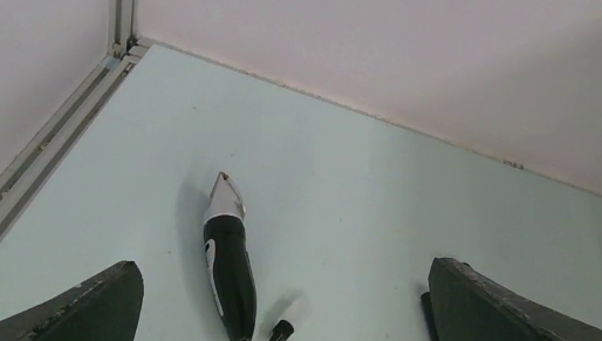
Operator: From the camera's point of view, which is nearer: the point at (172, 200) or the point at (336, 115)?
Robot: point at (172, 200)
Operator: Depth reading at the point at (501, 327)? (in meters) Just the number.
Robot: 0.098
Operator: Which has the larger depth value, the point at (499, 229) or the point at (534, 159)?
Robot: point at (534, 159)
